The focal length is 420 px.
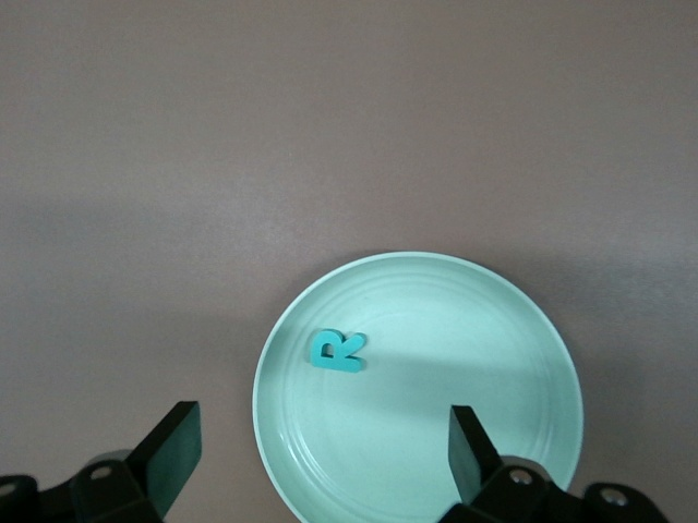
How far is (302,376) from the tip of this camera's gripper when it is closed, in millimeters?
121

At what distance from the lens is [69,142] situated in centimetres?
31.0

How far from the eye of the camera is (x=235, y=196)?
295 mm

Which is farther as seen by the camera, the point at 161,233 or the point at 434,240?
the point at 161,233

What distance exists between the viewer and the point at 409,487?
0.279 meters

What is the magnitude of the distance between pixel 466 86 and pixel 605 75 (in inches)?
3.41

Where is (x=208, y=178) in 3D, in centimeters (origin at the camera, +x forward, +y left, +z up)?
(29.8, 10.1, 6.2)

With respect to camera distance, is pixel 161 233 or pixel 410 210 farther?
pixel 161 233

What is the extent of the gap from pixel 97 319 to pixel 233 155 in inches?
6.24

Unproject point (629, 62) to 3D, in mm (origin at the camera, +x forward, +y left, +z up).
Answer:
(263, -174, 128)

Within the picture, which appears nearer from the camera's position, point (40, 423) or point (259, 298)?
point (259, 298)

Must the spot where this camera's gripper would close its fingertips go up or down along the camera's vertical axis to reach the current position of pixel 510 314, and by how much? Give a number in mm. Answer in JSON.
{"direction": "up", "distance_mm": 33}

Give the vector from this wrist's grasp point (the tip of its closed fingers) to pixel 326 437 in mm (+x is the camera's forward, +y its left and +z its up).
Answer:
(120, 7, -54)

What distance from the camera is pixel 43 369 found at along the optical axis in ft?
1.037

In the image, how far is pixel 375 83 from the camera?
282 millimetres

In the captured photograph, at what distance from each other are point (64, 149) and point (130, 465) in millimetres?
285

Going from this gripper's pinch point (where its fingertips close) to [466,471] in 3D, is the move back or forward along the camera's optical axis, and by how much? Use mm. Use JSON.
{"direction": "back", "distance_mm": 38}

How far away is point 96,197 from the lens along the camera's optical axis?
30.8 centimetres

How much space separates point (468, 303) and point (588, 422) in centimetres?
11.1

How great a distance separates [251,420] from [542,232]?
0.773 ft

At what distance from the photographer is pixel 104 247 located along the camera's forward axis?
308mm

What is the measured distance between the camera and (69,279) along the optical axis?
31.2 centimetres

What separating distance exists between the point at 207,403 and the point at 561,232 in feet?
0.880

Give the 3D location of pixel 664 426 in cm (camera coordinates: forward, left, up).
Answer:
(26.6, -19.8, -10.2)

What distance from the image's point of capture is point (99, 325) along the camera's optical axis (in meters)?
0.310
